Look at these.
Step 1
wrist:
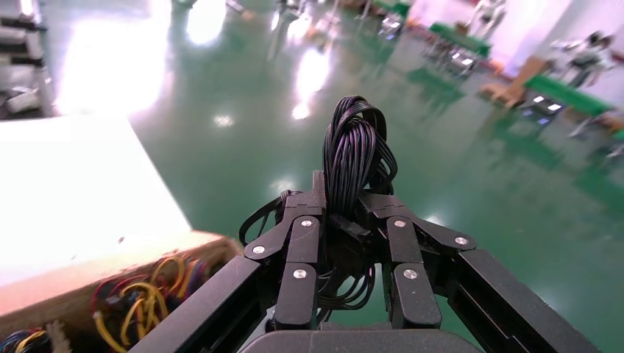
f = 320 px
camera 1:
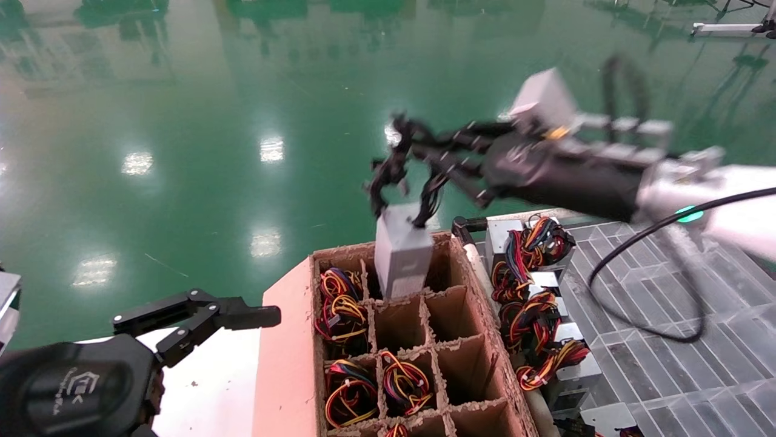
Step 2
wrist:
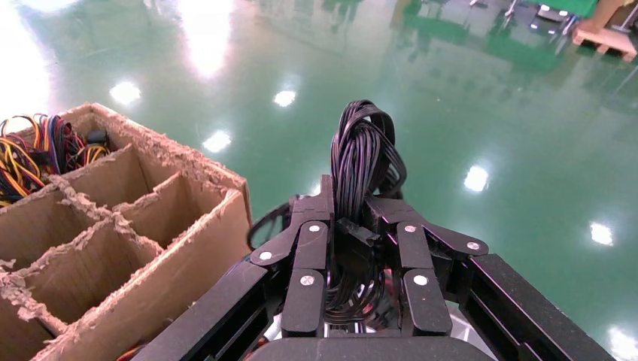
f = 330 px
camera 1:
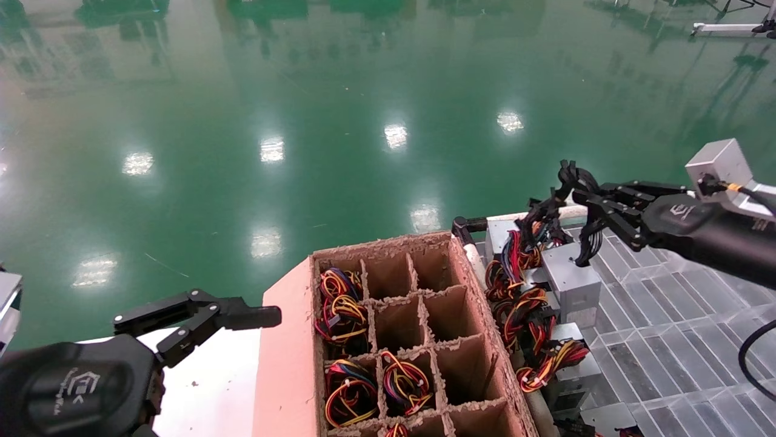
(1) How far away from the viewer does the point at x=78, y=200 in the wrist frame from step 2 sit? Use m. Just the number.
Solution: 0.329
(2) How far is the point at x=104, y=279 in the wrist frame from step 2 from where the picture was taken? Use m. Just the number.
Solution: 0.334
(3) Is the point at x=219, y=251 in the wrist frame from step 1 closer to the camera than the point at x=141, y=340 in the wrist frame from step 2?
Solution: no
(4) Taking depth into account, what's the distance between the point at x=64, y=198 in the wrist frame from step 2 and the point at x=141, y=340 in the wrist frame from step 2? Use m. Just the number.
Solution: 0.182
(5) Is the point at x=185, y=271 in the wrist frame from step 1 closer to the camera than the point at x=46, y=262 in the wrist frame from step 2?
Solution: no
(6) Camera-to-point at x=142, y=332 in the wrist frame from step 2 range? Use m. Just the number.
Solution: 0.278
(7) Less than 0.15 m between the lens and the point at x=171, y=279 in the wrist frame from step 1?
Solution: no
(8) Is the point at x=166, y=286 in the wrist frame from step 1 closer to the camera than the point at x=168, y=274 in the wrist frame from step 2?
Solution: no
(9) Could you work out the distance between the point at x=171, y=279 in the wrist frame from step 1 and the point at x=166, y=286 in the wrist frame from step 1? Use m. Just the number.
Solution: 0.009
